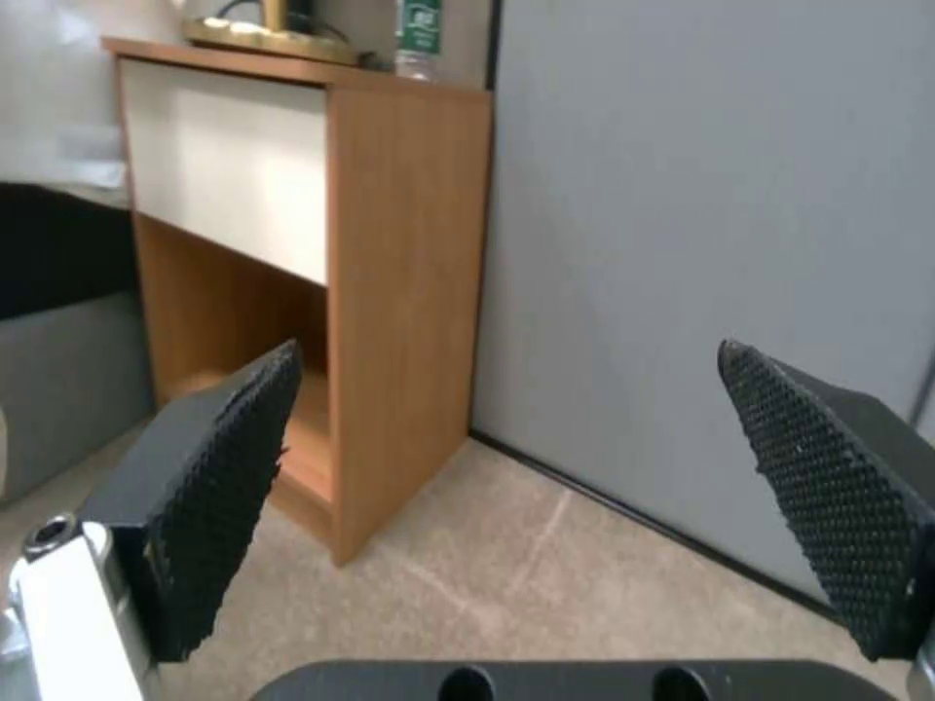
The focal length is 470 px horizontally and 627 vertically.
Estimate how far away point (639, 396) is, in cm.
70.7
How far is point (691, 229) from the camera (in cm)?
61.9
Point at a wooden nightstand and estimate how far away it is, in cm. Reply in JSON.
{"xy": [391, 242], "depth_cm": 58.0}
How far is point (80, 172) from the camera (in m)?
0.61
